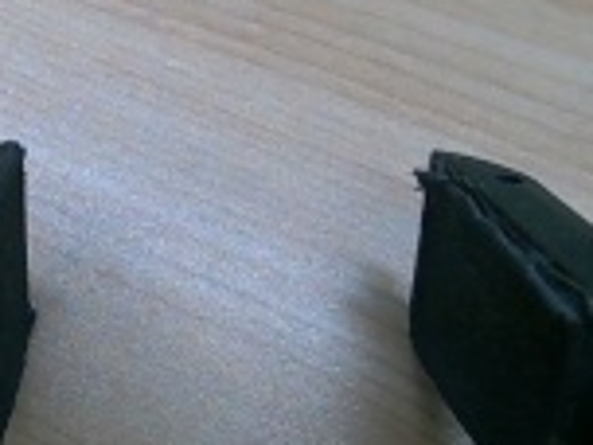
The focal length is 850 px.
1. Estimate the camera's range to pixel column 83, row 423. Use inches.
roughly 3.9 inches
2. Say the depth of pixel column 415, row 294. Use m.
roughly 0.111 metres
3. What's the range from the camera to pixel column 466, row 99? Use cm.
roughly 13.1 centimetres
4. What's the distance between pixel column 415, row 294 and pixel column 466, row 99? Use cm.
roughly 3.5 centimetres
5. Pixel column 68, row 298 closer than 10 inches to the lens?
yes
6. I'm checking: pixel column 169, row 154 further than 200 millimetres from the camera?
no
